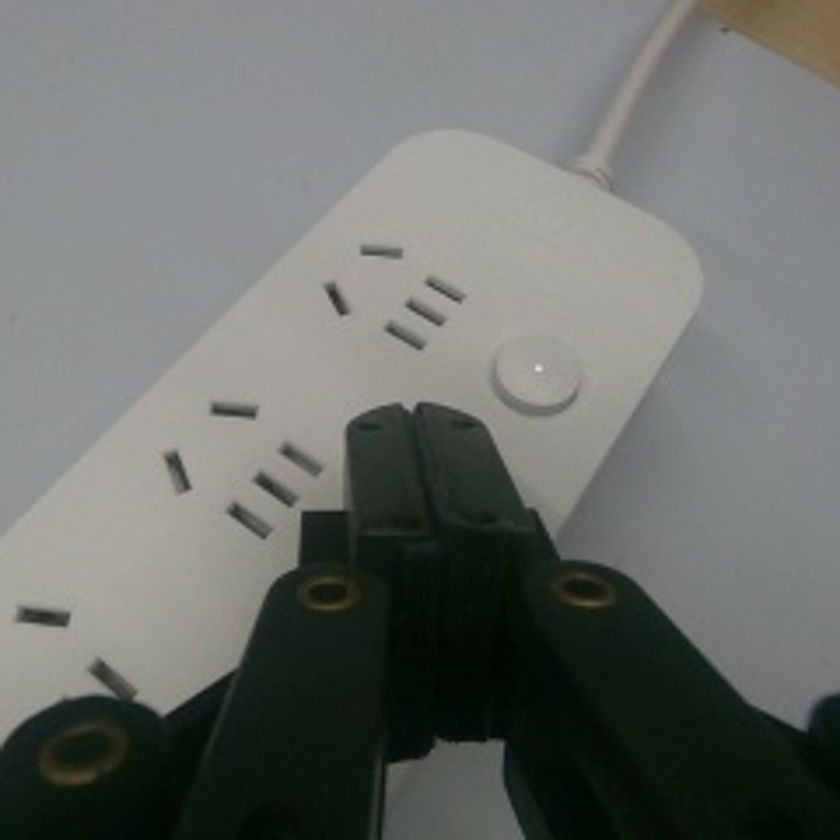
Query: How should the round button at pixel (537,372) be displaced, using the camera's left/right, up/down and forward/back directions, so that it sits where the power strip at pixel (484,292) is?
Result: left: 0.7 centimeters, up: 1.5 centimeters, forward: 0.9 centimeters
Query: Is the width of the round button greater than 3 centimeters?
Result: nope
